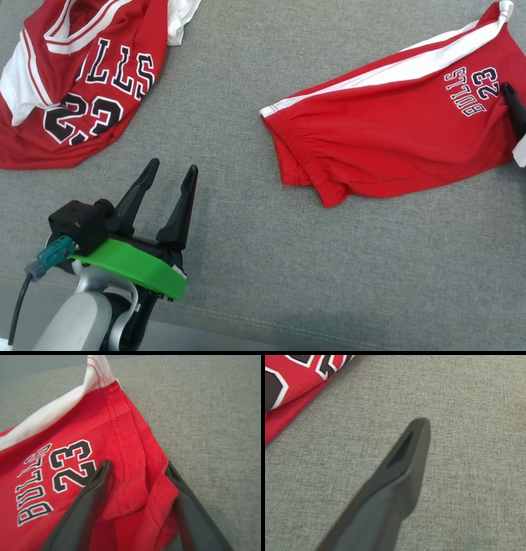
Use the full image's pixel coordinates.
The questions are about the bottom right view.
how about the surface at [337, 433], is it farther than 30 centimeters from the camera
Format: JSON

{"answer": false}

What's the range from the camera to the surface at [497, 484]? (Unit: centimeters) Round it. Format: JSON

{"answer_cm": 17}

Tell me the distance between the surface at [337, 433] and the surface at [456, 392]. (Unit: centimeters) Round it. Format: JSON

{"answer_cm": 9}

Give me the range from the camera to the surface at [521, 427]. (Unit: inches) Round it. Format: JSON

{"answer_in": 8}

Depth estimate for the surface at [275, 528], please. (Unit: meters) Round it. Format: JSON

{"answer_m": 0.17}

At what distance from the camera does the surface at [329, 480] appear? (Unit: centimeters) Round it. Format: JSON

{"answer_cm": 18}

